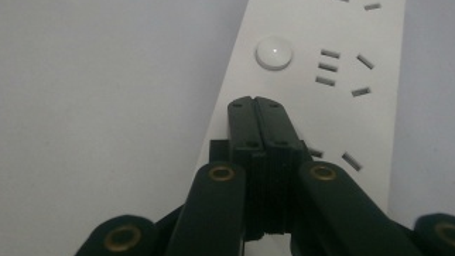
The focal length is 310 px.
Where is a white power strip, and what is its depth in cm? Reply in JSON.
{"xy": [315, 60], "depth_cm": 12.4}
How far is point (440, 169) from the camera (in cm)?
14.1
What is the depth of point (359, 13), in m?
0.13
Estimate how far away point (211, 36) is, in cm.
16.5
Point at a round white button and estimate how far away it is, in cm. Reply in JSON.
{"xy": [274, 47], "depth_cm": 12.5}
